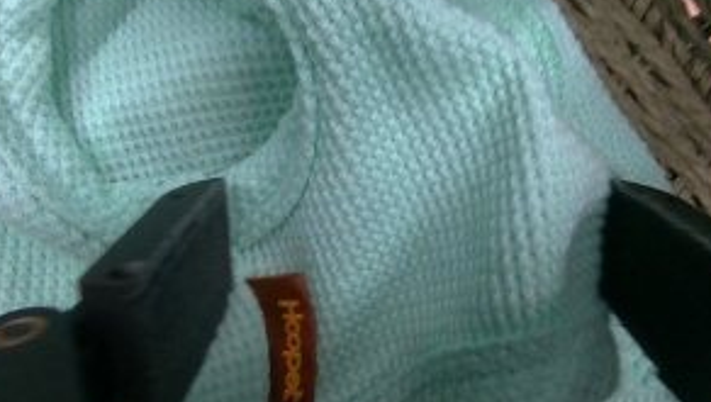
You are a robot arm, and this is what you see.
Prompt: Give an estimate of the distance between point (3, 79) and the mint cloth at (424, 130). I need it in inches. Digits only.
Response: 2.6

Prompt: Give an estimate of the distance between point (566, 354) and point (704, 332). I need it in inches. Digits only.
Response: 0.8

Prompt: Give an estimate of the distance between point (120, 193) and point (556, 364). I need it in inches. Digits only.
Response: 3.0

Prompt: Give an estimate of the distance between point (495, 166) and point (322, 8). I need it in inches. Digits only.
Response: 1.4

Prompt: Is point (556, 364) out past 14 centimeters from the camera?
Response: No.

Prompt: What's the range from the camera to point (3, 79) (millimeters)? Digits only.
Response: 82

